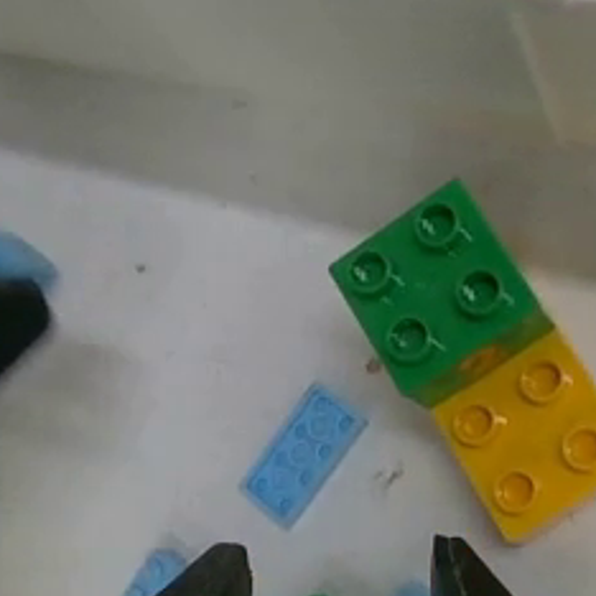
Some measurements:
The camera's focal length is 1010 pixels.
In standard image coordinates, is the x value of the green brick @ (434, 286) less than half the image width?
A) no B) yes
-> A
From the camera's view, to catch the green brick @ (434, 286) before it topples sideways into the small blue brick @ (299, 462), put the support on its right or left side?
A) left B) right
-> A
